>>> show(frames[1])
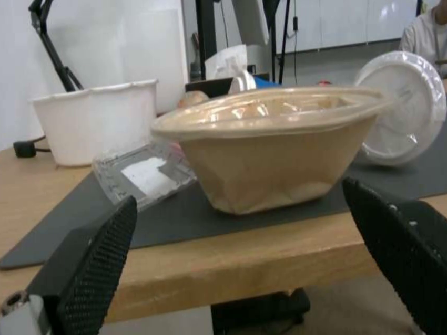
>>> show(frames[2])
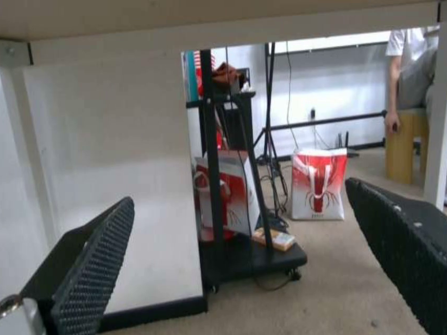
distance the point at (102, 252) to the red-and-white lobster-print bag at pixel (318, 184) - 145.8 cm
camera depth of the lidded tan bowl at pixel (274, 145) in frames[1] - 17.0 cm
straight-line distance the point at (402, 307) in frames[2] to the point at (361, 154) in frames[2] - 240.9 cm
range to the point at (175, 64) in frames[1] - 71.6 cm
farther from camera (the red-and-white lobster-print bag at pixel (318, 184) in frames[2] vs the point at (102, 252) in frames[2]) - the red-and-white lobster-print bag at pixel (318, 184) in frames[2]
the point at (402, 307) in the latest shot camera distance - 83.2 cm
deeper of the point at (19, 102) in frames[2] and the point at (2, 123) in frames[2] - the point at (2, 123) in frames[2]
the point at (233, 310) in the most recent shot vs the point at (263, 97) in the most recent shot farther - the point at (263, 97) in the most recent shot
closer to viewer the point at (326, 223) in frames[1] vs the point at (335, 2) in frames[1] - the point at (326, 223) in frames[1]
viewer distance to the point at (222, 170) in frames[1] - 18.3 cm
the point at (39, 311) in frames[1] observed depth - 6.5 cm
